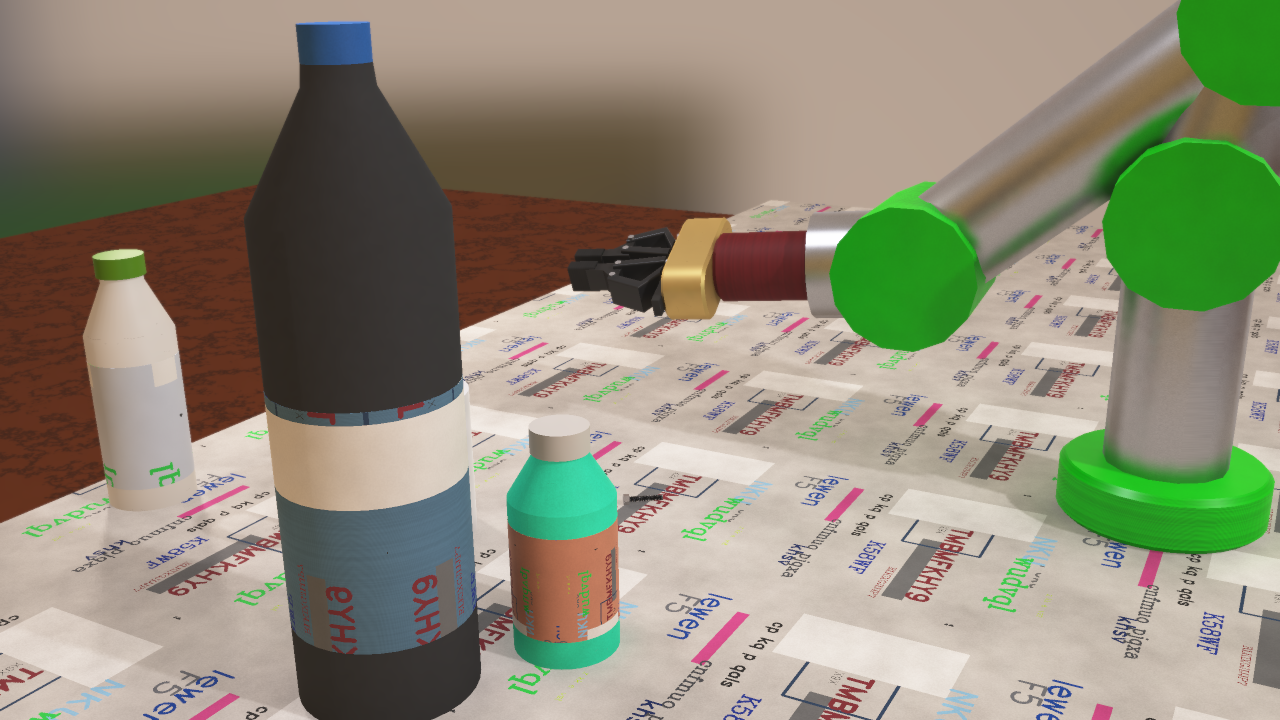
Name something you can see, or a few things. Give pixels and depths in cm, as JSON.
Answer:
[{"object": "bolt", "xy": [640, 498], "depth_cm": 79.0}]

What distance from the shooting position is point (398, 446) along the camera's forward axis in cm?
52.2

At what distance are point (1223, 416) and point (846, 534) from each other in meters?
0.23

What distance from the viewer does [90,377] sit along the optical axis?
775 mm

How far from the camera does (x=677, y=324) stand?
1.19 metres

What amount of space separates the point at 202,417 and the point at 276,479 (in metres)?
2.73

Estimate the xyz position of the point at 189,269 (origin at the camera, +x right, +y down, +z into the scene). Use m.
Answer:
(-1.719, -0.345, 4.660)

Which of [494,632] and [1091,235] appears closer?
[494,632]

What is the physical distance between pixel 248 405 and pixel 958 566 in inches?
108.66

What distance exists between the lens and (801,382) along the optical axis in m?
1.02

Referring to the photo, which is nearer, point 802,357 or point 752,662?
point 752,662

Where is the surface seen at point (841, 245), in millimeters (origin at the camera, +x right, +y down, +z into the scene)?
(129, -73, 781)

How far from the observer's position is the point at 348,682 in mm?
552

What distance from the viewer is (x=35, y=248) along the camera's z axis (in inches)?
199.24

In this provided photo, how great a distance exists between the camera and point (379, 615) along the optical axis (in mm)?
542

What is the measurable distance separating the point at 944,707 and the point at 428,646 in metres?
0.24

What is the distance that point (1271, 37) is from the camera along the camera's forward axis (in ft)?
2.05

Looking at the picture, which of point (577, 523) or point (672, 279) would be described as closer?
point (577, 523)
